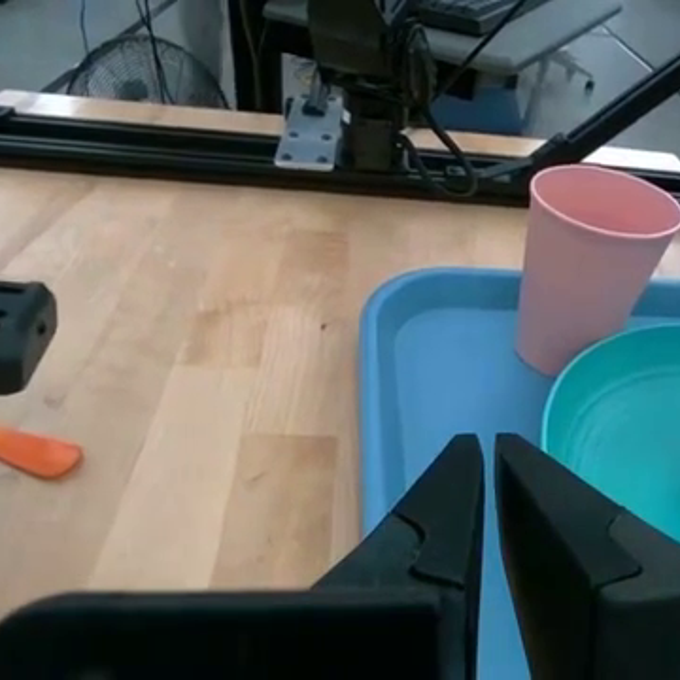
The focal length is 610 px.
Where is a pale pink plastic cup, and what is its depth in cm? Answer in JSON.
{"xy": [590, 244], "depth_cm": 30.8}
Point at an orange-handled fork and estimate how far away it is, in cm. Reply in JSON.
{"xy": [44, 456], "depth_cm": 28.3}
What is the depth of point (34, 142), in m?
0.51
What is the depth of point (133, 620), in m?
0.04
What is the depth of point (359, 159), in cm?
53.5
